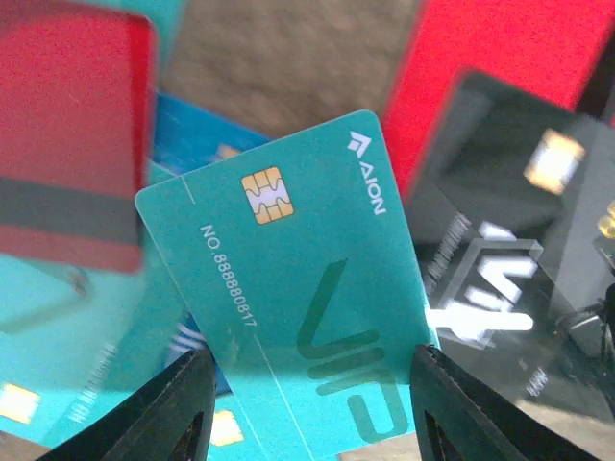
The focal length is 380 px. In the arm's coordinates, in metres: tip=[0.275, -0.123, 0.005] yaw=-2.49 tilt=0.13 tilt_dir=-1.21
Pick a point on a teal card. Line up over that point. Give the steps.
Teal card: at (282, 240)
Spot straight below the gripper: (313, 370)
Error right in the image ≈ -0.006 m
Error up in the image ≈ 0.036 m
Image right, in the arm's axes = (cos(yaw), sin(yaw)) = (cos(-2.49), sin(-2.49)) = (-0.795, -0.606)
Image up, in the arm's axes = (-sin(yaw), cos(yaw)) = (0.606, -0.795)
Move = error right · image right + error up · image up = -0.006 · (-0.795, -0.606) + 0.036 · (0.606, -0.795) = (0.027, -0.025) m
Goal = tip + move = (0.275, -0.123) + (0.027, -0.025) = (0.302, -0.148) m
Distance to move = √(0.027² + (-0.025)²) = 0.037 m
Already lined up (within 0.02 m)? 0.037 ≥ 0.02, so no
